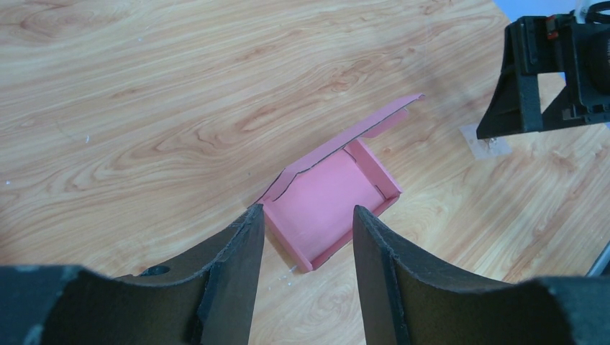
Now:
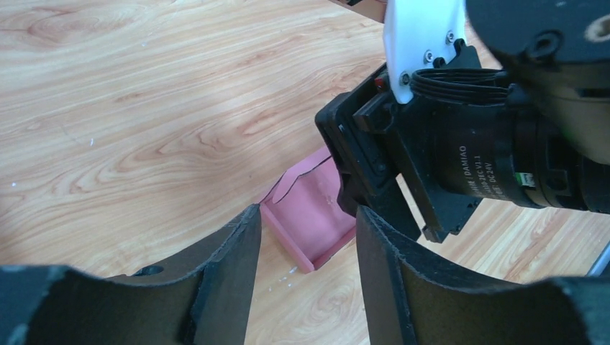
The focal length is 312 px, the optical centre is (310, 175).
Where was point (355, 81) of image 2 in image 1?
[355, 77]
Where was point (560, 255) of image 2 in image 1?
[562, 252]
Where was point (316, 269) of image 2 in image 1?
[315, 268]
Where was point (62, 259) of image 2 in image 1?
[58, 259]
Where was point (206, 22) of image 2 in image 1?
[203, 16]
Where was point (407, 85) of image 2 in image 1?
moved
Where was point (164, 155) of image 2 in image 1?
[161, 152]
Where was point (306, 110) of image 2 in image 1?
[305, 106]
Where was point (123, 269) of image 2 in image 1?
[120, 269]
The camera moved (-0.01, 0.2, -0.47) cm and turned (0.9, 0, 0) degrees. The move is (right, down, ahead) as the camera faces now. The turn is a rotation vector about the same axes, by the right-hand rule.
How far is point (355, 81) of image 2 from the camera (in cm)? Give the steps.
Same point in image 1: (355, 77)
Lens distortion: small
Without the rotation = (355, 77) rotated by (-0.9, 0, 0) degrees = (355, 82)
Parallax in y = 82 − 81 = 1 px, too small to triangulate
Depth ≈ 40.4 cm
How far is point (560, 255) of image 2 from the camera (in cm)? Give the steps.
Same point in image 1: (562, 252)
Lens distortion: small
Without the rotation = (562, 252) rotated by (-0.9, 0, 0) degrees = (563, 257)
Parallax in x = 563 − 560 = 3 px, too small to triangulate
Depth ≈ 38.6 cm
